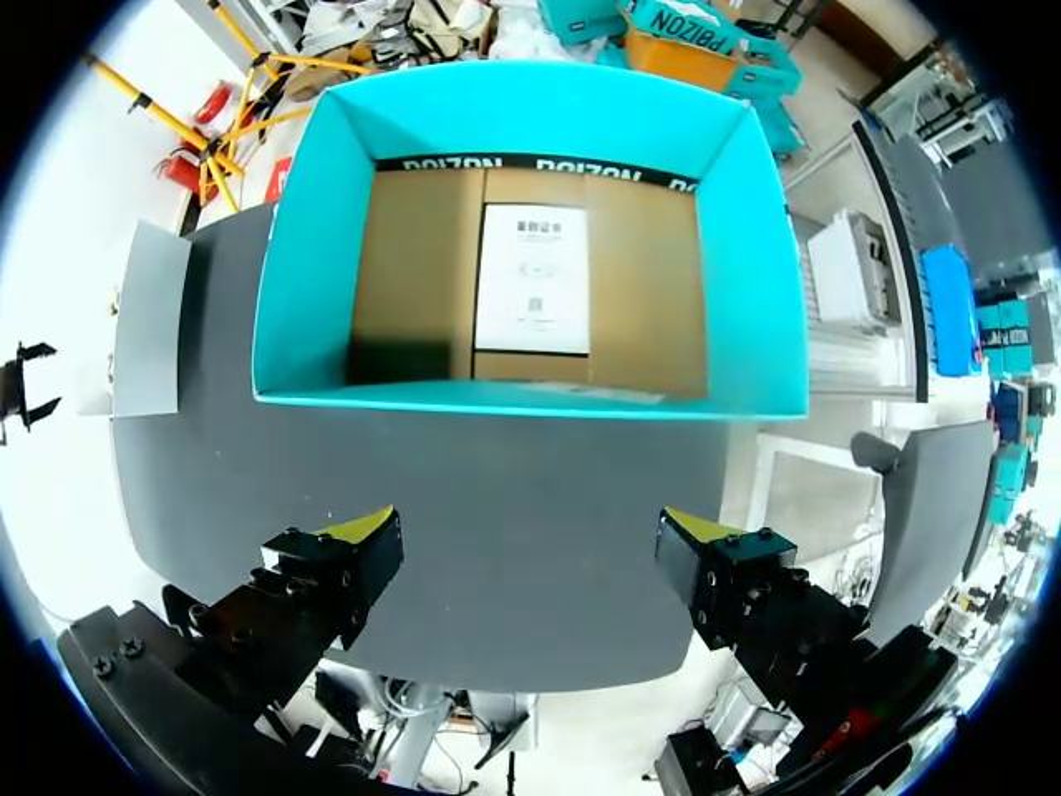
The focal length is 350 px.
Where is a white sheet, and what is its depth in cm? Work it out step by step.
Pixel: (534, 279)
Edges: (479, 279), (587, 279)
Apparent span = 587 - 479 = 108 px
Actual span ≈ 11.1 cm
Depth = focal length × actual span / apparent span = 350 × 11.1 / 108 = 36.0 cm
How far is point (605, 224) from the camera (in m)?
0.341
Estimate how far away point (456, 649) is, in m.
0.354
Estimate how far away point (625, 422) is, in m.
0.352
